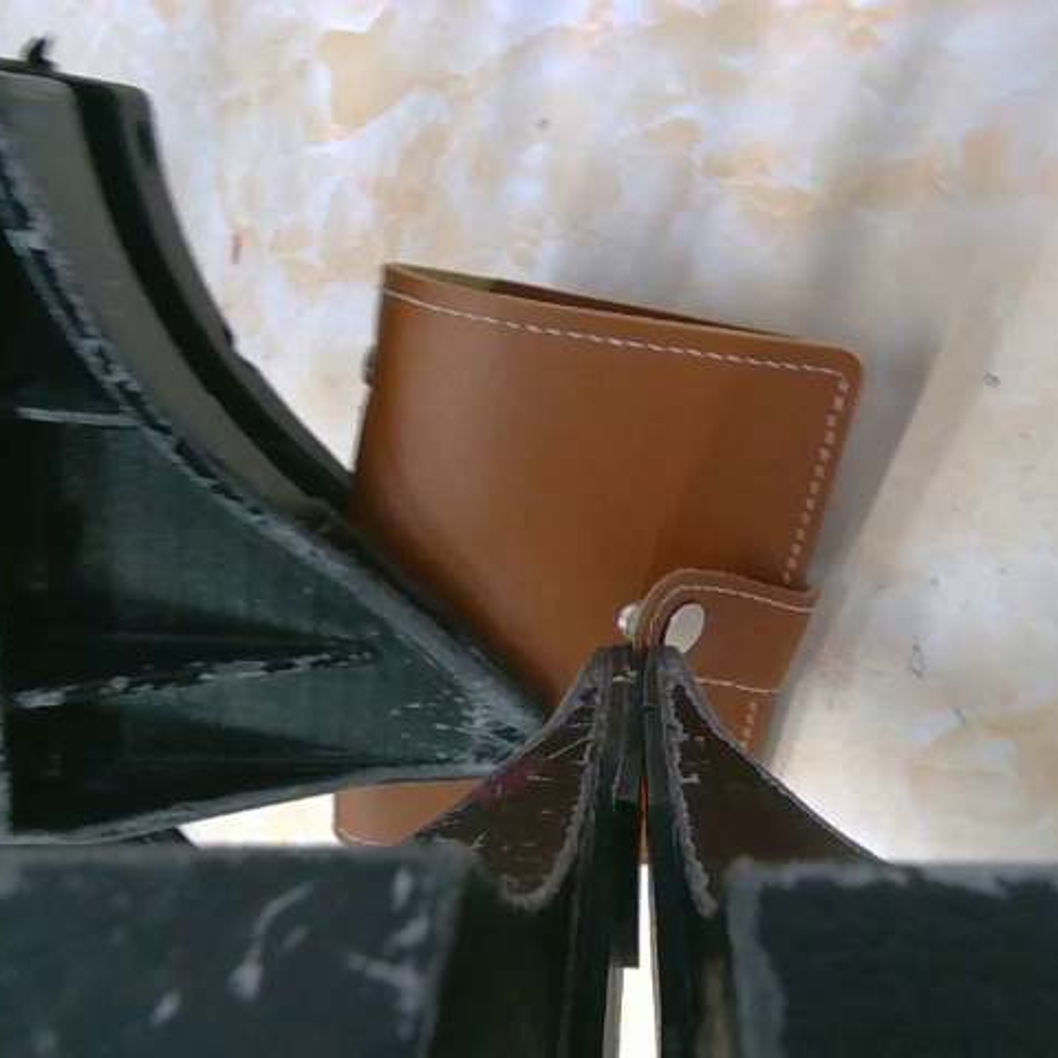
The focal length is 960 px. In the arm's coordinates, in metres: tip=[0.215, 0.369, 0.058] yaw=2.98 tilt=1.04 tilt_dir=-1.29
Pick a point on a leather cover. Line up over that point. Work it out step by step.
Leather cover: pixel (598, 461)
Going straight down, the gripper lands at: (774, 647)
Offset right in the picture ~ -0.004 m
Offset up in the picture ~ 0.032 m
Picture right, in the arm's axes = (cos(yaw), sin(yaw)) = (cos(2.98), sin(2.98)) = (-0.987, 0.161)
Picture up, in the arm's axes = (-sin(yaw), cos(yaw)) = (-0.161, -0.987)
Move = offset right * picture right + offset up * picture up = -0.004 * (-0.987, 0.161) + 0.032 * (-0.161, -0.987) = (-0.001, -0.032) m
Goal = tip + move = (0.215, 0.369) + (-0.001, -0.032) = (0.214, 0.337) m
Distance to move = sqrt((-0.001)**2 + (-0.032)**2) = 0.032 m
Lined up before moving (within 0.02 m)? 0.032 >= 0.02, so no
